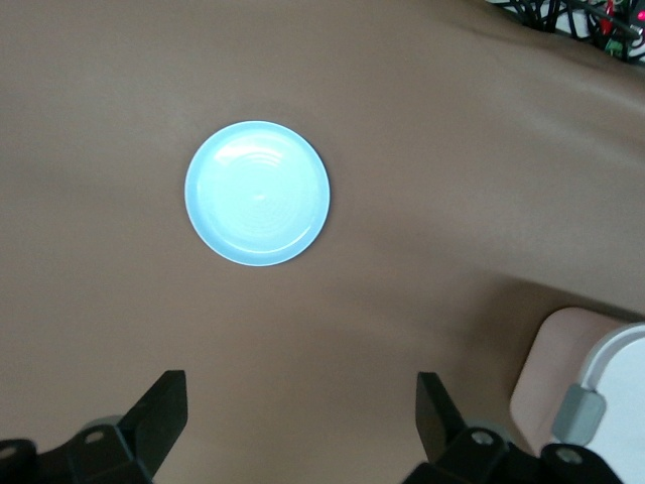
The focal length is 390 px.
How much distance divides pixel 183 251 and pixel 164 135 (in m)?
0.15

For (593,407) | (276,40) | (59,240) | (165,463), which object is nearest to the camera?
(593,407)

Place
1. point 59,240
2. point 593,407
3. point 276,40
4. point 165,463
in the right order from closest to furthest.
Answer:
point 593,407
point 276,40
point 59,240
point 165,463

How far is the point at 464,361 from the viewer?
1.844 feet

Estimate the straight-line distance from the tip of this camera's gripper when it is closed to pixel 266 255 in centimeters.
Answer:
36.8

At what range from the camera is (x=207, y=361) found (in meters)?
0.56

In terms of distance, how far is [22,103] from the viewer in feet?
1.63

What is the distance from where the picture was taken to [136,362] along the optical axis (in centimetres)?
55.4

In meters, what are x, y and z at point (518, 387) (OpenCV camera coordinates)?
(0.274, 0.201, 0.550)

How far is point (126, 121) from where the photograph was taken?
50.2 cm

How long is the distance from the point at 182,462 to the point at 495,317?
1.665ft

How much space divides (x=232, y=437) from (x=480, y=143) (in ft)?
1.78

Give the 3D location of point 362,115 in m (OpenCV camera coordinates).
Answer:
(0.047, -0.170, 0.506)

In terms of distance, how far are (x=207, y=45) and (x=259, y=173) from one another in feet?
0.56

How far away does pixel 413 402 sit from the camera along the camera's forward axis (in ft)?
1.88

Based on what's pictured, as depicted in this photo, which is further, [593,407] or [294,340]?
[294,340]

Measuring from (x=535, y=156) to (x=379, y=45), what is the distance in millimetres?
252

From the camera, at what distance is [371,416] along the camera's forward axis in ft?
1.88

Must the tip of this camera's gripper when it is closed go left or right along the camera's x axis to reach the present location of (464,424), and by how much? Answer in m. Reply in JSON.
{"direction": "right", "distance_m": 0.052}

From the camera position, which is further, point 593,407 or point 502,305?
point 502,305

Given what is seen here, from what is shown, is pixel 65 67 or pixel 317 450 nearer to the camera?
pixel 65 67

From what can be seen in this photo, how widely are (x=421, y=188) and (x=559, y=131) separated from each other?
196 millimetres

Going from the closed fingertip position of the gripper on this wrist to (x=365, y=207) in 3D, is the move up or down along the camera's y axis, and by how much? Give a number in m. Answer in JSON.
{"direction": "up", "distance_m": 0.115}

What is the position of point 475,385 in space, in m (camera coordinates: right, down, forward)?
(0.219, 0.204, 0.568)

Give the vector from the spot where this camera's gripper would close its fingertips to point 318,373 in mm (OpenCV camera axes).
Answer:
(1, 121, 397)

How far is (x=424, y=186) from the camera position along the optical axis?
1.709 ft

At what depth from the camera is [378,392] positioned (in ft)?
1.86
